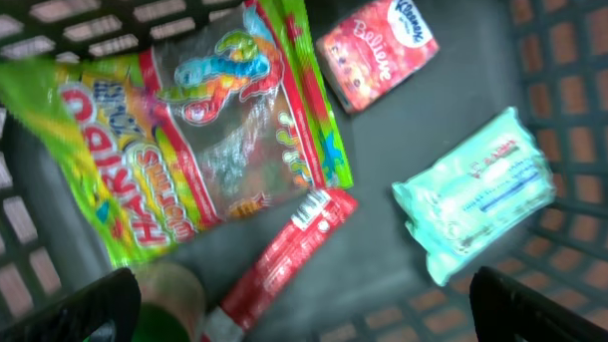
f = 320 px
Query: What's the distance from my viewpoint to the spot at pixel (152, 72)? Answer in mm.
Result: Roughly 185 mm
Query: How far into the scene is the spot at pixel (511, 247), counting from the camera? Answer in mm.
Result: Roughly 259 mm
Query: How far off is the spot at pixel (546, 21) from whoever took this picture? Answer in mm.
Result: Roughly 209 mm
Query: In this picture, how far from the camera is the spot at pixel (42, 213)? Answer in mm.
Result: Roughly 216 mm
